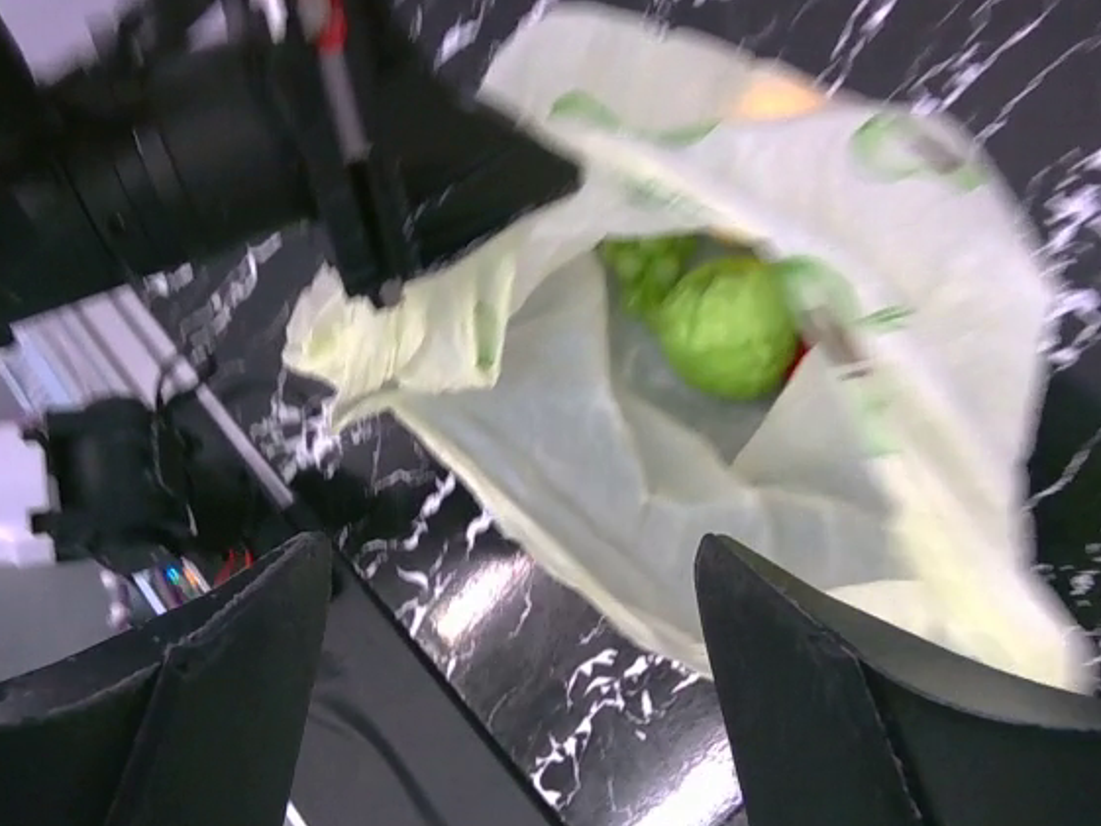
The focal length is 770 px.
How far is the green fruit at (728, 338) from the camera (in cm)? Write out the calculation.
Physical span ≈ 7.1 cm
Endpoints: (704, 266), (748, 398)
Span in the image = √((748 - 704)² + (398 - 266)²) = 139 px
Distance from the camera = focal length × physical span / span in the image = 770 × 7.1 / 139 = 39.3 cm
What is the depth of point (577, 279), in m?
0.377
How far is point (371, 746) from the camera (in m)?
0.458
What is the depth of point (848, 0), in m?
0.459
